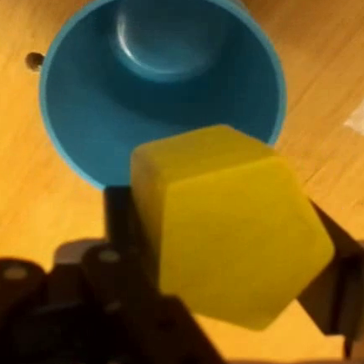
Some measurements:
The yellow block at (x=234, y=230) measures 3.5cm across.
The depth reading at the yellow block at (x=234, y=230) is 13.0cm.
